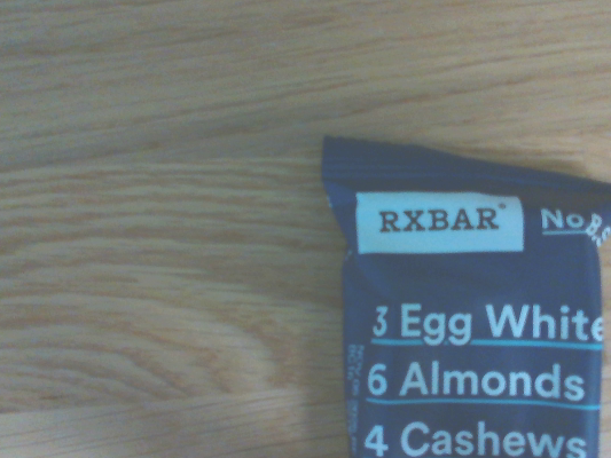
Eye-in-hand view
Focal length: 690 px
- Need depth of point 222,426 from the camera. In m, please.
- 0.148 m
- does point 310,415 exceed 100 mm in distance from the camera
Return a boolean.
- true
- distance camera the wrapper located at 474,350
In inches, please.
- 5.5 in
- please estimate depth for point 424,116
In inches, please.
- 6.1 in
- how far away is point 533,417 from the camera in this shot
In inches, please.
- 5.5 in
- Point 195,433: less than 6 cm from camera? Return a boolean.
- false
